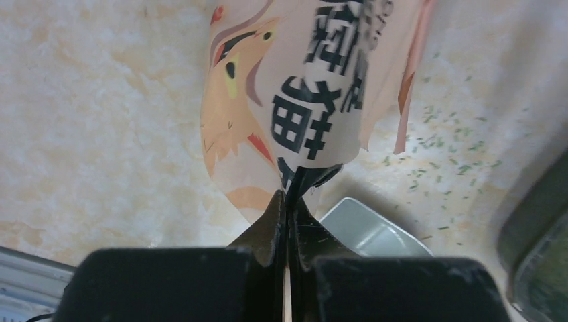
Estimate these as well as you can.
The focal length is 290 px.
[request] How far apart are the point at (177,141) and the point at (98,234) in real space, point to point? Report lengths in m. Roughly is fine.
[reply] 0.16 meters
[request] Is the point at (305,190) farther from the camera than the point at (126,205)? True or false?
[reply] False
[request] Next, the distance between the point at (35,222) and the point at (95,21). Report lengths in m. Roughly is fine.
[reply] 0.25 meters
[request] Camera-to-point at (290,210) range? Report lengths in m. Roughly is fine.
[reply] 0.11 meters
[request] Would you say the point at (95,21) sits under 0.13 meters away from the camera? True or false?
[reply] False
[request] Tell me the distance from the viewpoint to the point at (35,222). Report lengths in m. Roughly is fine.
[reply] 0.34 meters
